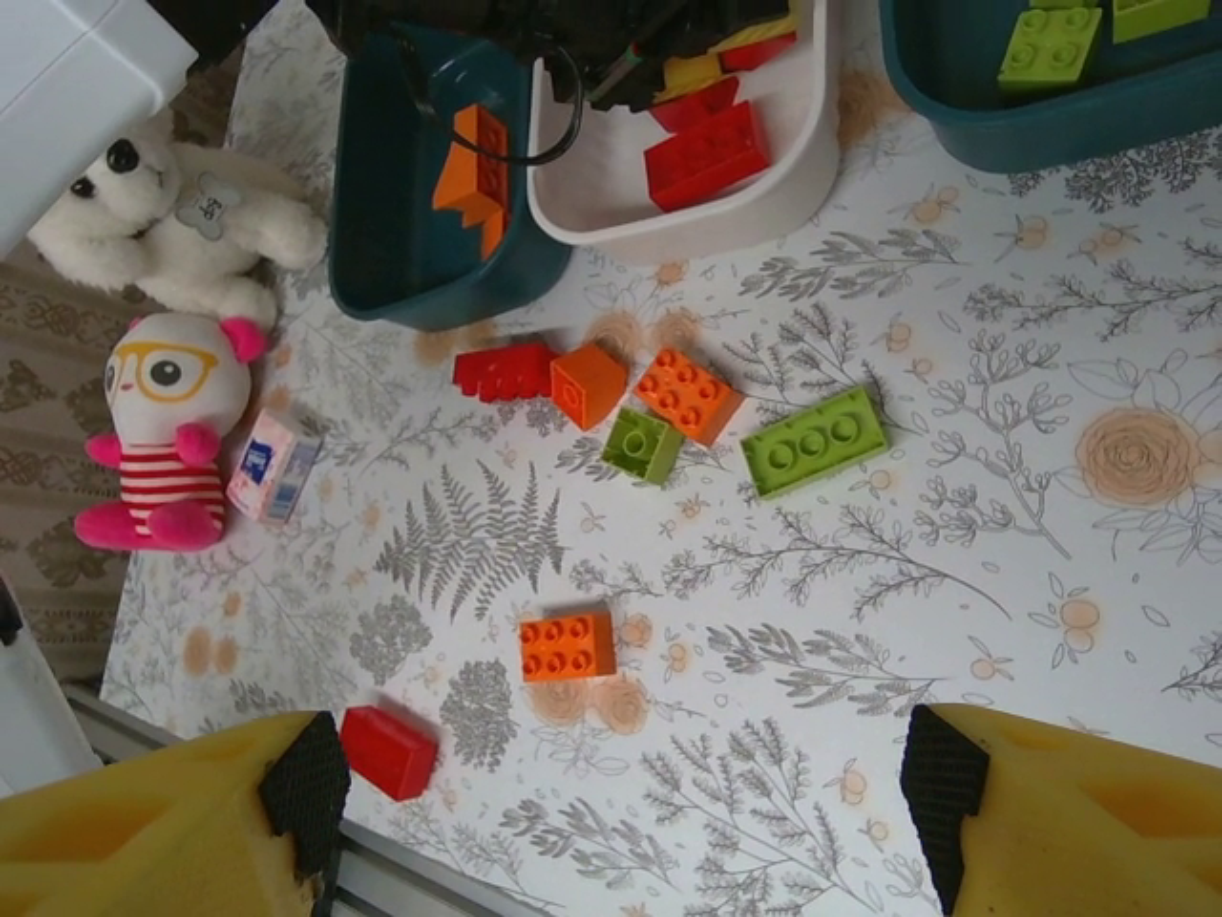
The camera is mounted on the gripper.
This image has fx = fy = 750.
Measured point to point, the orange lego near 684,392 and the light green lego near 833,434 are 8 centimetres apart.
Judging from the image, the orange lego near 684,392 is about 5 centimetres long.
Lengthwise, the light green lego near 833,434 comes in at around 6 centimetres.
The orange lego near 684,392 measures 3 centimetres across.
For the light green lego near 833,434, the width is 3 centimetres.
